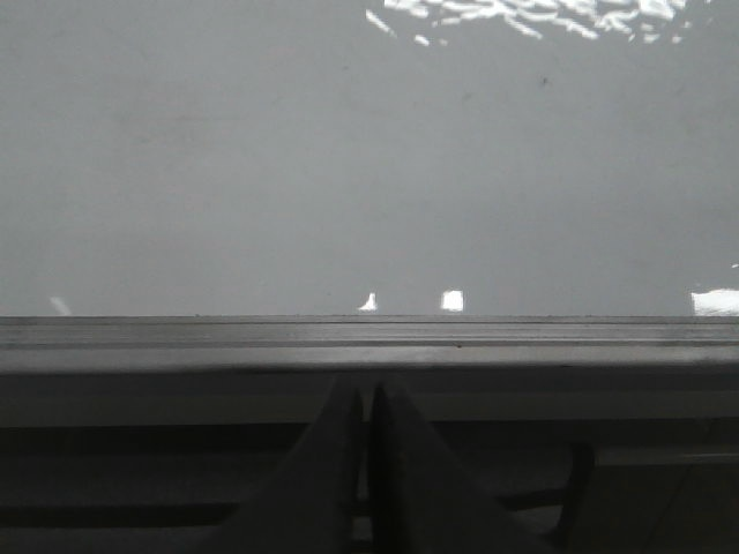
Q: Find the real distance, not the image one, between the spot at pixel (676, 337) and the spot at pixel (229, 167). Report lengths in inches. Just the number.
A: 7.0
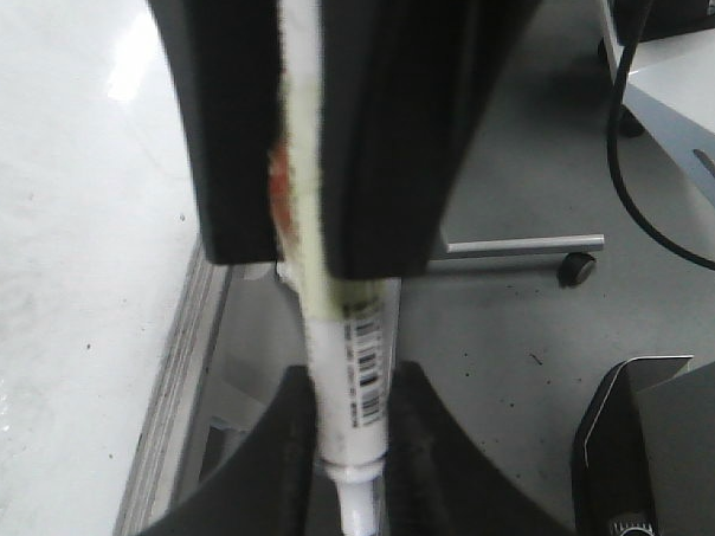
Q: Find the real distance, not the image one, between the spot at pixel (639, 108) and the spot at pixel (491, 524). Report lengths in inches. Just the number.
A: 14.9
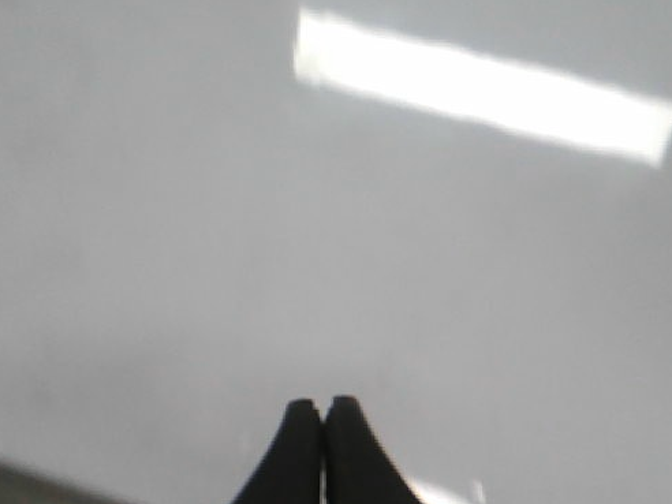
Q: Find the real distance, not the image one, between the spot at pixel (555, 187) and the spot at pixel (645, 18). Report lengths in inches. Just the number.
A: 3.0
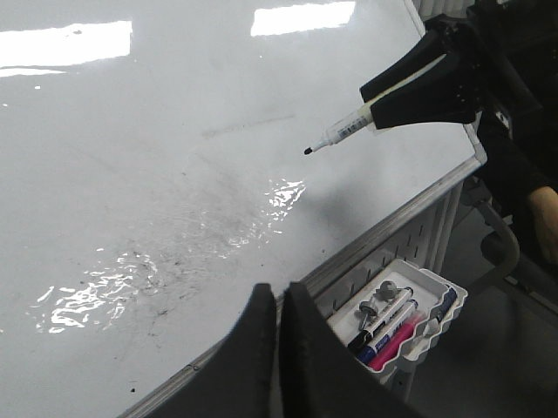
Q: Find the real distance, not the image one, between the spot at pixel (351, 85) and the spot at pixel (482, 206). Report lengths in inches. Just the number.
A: 31.5
